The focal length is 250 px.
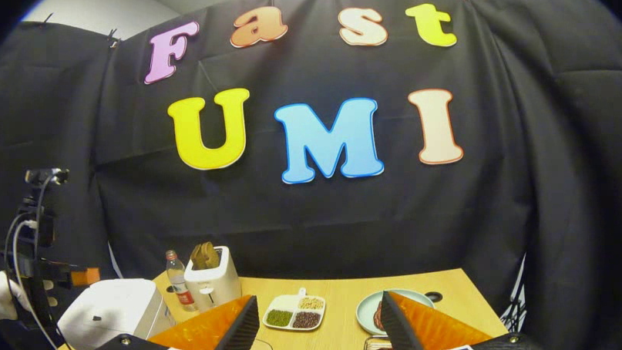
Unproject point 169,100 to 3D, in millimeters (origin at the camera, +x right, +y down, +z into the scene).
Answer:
(-562, -347, 833)

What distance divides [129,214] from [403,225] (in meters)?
1.129

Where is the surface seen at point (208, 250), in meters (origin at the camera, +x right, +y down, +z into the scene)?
(-0.300, 0.241, 0.646)

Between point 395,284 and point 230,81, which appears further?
point 230,81

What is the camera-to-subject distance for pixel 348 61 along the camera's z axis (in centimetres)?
78.5

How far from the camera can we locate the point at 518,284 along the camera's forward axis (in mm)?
655

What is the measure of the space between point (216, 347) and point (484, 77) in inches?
43.36

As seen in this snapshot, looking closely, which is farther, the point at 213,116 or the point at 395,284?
the point at 213,116

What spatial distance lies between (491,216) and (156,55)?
156.9cm

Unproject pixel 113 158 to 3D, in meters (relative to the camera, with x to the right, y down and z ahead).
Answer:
(-0.877, -0.108, 0.844)

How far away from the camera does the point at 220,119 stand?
0.829 metres

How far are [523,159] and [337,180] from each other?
72.4 cm

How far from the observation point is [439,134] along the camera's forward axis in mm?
775

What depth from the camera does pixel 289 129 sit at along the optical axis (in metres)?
0.815

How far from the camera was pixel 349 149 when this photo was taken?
80.5 centimetres

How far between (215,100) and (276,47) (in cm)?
31.2

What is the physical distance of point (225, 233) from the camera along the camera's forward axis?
2.832 ft

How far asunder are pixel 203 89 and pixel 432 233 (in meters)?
1.035

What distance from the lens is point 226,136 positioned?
0.832m

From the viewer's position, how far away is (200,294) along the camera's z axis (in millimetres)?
544

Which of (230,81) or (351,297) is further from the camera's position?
(230,81)
